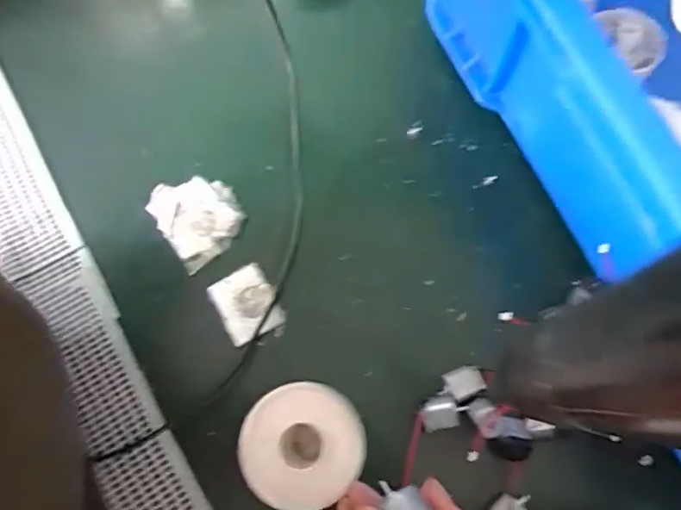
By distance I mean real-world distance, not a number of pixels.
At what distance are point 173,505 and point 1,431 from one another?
135mm

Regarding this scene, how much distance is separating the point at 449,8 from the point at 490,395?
0.262m

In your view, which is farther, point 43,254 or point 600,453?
point 43,254

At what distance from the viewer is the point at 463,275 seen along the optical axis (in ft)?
1.261

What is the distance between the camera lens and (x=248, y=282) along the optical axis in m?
0.386

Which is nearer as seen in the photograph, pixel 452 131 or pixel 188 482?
pixel 188 482

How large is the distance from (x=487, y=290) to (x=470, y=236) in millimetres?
40

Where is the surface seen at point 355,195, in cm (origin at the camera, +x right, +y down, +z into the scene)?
(1.1, -4.3, 40.6)

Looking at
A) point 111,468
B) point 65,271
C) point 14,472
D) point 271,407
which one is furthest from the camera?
point 65,271

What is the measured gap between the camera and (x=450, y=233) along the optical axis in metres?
0.393

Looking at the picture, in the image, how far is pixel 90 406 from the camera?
363 mm

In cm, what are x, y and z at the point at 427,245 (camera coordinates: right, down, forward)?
(6.0, -0.6, 39.4)

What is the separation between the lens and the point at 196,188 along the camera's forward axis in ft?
1.332

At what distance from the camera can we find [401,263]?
1.291 feet

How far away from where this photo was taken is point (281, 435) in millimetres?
299

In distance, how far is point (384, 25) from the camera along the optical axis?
44.1 cm

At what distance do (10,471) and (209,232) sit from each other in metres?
0.192

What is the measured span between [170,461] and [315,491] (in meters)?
0.112

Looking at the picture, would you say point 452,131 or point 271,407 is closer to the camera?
point 271,407

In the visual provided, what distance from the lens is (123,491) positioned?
34.9 cm

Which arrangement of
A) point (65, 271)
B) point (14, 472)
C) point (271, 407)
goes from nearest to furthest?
1. point (14, 472)
2. point (271, 407)
3. point (65, 271)

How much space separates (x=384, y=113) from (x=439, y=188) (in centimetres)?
7.1

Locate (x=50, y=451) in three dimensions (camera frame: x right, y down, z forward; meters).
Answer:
(-0.139, 0.094, 0.273)
